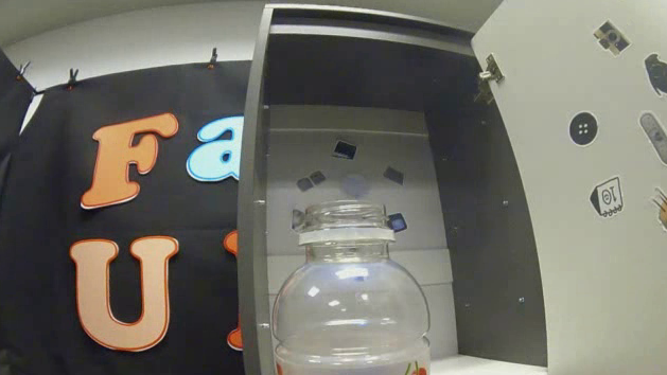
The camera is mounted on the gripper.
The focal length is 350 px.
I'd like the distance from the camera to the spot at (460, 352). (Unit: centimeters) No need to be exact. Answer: The depth is 55 centimeters.
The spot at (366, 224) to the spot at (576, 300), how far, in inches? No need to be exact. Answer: About 13 inches apart.
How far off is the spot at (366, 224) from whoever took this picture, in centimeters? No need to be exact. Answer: 12 centimeters.
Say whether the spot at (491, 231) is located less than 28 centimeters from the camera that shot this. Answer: No
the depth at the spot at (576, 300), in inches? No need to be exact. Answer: Depth: 12 inches.
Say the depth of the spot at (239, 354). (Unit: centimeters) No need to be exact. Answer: It's 64 centimeters away.
